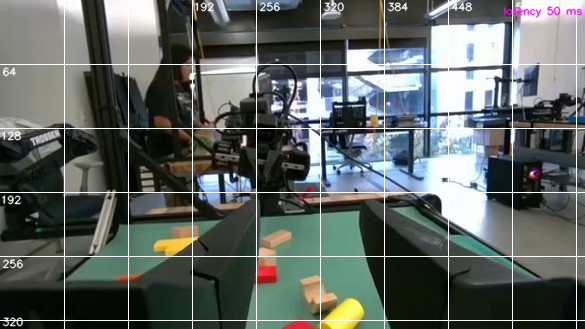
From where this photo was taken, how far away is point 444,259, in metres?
0.07 meters
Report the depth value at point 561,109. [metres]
3.59 meters
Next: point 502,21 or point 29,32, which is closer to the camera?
point 29,32
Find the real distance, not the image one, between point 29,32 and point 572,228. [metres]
5.11 meters
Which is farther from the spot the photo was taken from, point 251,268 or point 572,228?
point 572,228
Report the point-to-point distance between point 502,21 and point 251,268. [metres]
6.25 meters
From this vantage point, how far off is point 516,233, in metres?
2.78 meters
